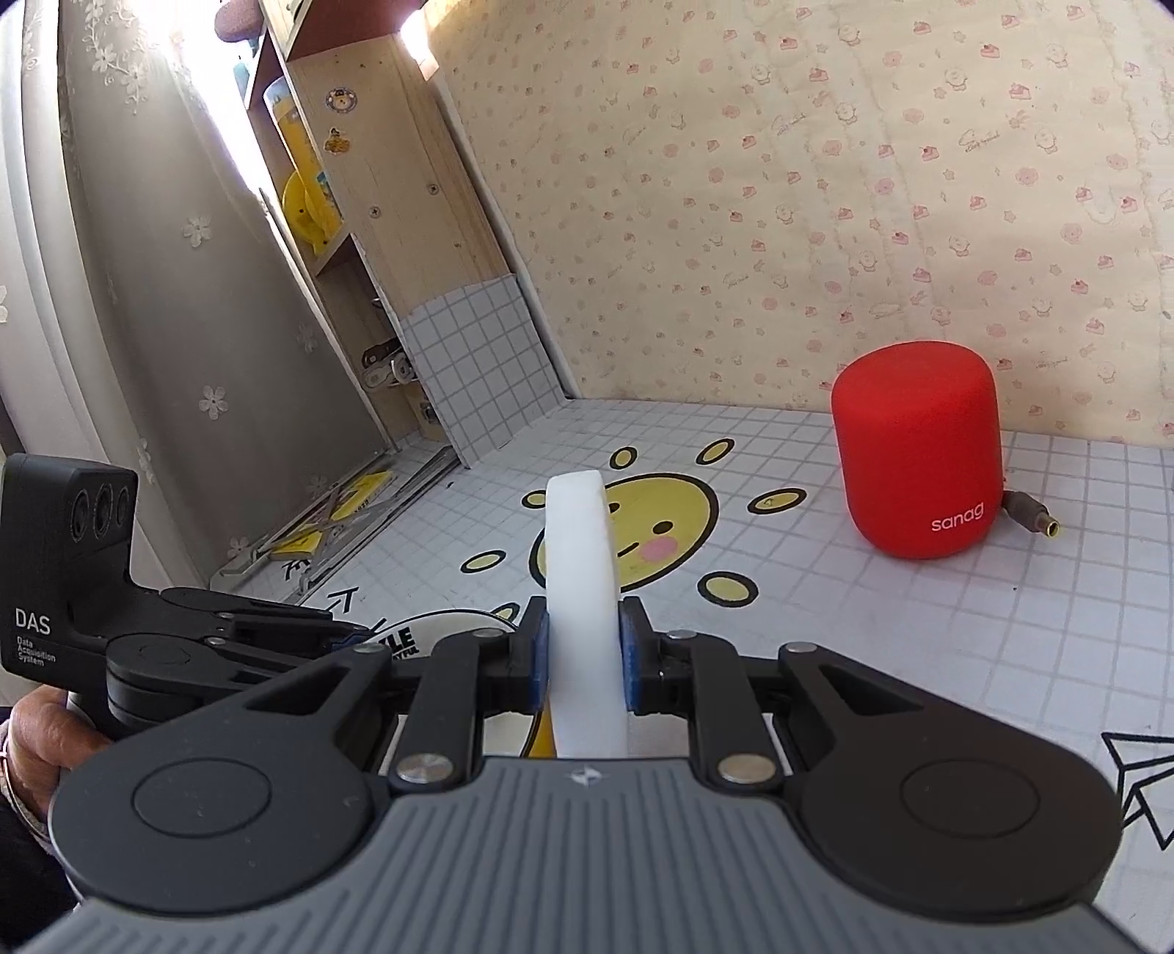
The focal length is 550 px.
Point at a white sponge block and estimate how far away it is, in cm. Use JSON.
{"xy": [585, 697], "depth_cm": 11.5}
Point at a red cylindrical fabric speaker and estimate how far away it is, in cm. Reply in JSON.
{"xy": [915, 409], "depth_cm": 18.0}
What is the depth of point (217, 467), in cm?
53.7
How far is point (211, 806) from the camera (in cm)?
4.1
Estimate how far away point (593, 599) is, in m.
0.13
